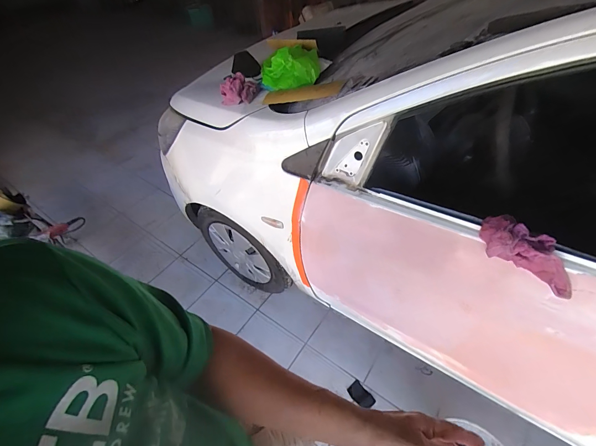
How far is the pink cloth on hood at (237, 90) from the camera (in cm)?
106.9
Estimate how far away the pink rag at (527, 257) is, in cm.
64.6
